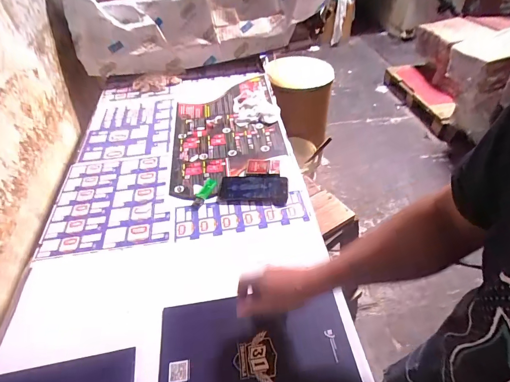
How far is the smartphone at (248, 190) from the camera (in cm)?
74.6
